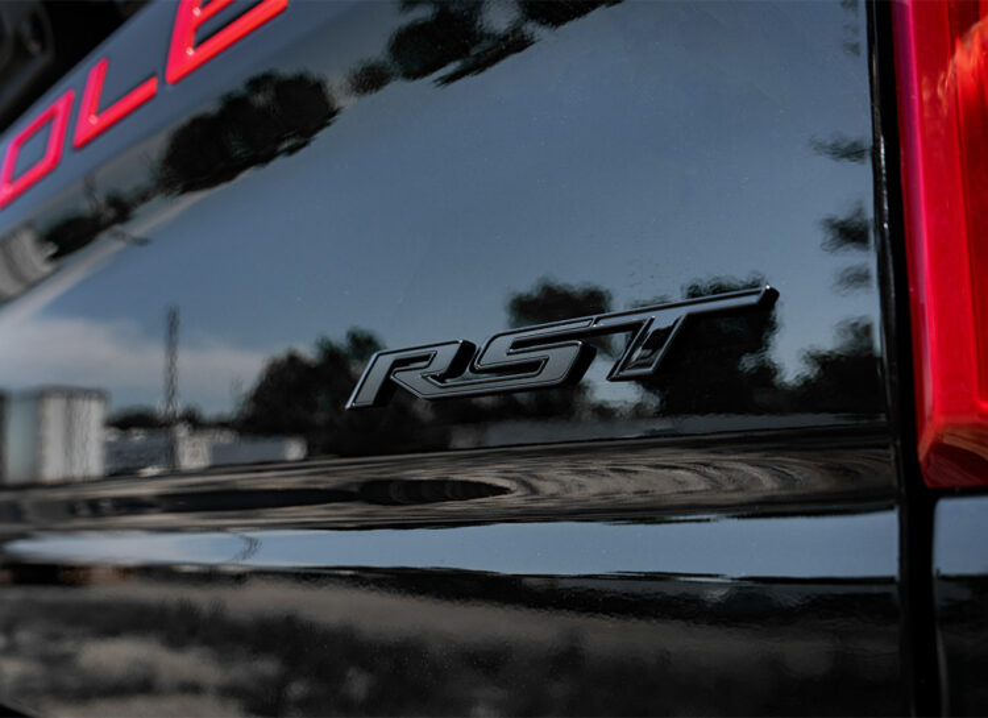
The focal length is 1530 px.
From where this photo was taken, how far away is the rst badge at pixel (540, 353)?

~544 mm

